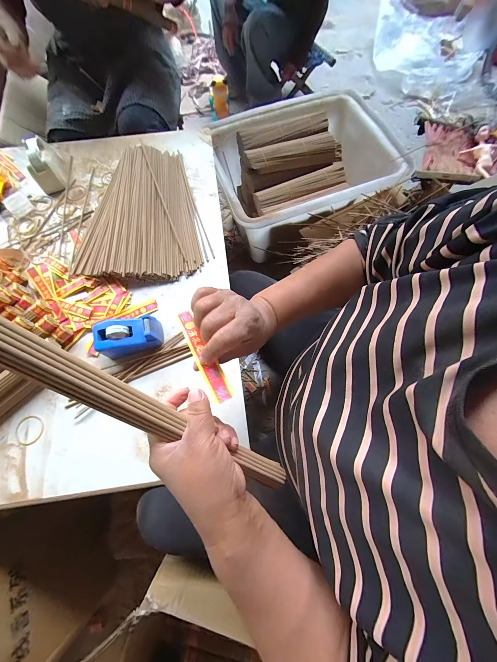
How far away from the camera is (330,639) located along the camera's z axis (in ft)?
0.622

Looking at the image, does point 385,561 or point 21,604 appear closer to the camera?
point 385,561

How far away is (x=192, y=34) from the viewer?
1506 millimetres

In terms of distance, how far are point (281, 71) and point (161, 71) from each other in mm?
697

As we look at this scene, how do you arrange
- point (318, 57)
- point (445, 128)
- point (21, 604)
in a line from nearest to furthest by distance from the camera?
1. point (21, 604)
2. point (445, 128)
3. point (318, 57)

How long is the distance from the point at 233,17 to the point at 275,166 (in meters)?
0.811

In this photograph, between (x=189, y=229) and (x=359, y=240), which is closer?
(x=359, y=240)

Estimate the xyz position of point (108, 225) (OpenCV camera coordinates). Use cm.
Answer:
(-28.8, -21.8, 50.8)

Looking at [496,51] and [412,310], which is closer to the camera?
[412,310]

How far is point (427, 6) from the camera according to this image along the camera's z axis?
1384 millimetres

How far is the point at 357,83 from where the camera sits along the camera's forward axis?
1283mm

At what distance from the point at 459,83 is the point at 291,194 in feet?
4.270

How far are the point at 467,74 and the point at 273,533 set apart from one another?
2116mm

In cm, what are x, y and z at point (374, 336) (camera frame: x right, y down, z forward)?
(10.7, 0.5, 21.0)

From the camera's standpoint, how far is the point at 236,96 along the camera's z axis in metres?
1.403

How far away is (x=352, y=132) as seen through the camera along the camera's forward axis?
831 mm

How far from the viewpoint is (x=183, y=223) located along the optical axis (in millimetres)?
521

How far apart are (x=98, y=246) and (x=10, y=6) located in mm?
796

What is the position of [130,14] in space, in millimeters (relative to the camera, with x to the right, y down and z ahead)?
(-291, -779, 606)

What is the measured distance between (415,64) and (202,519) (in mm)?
1925

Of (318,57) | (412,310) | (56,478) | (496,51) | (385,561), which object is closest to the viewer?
(385,561)

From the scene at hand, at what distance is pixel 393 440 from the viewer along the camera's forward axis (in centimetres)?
17.3

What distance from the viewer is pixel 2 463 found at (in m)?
0.384
